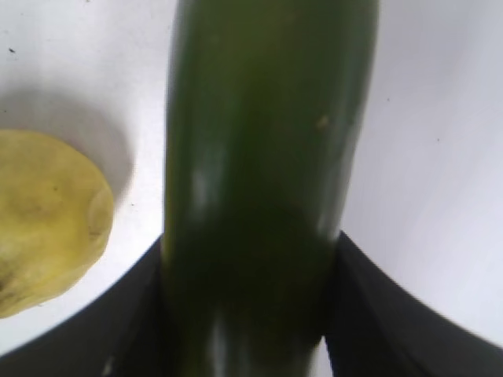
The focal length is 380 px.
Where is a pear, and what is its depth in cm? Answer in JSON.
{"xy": [47, 221], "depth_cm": 13.3}
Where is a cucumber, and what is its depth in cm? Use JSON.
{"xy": [267, 181], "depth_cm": 7.3}
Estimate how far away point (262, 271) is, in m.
0.08
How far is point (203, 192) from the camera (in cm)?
7.4
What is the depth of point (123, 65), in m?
0.16
